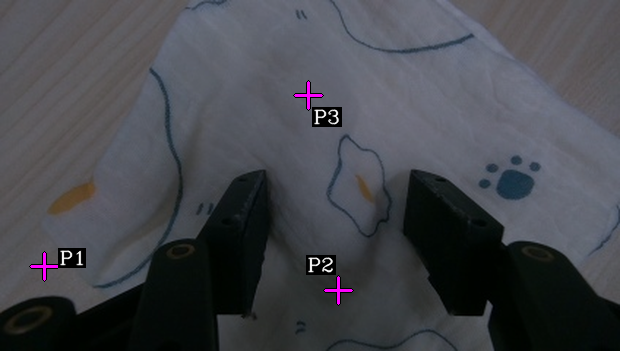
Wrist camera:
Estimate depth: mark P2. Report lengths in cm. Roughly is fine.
9 cm

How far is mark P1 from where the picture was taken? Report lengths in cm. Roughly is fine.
11 cm

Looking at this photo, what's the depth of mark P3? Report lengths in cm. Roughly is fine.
9 cm

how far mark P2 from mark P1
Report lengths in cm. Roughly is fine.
11 cm

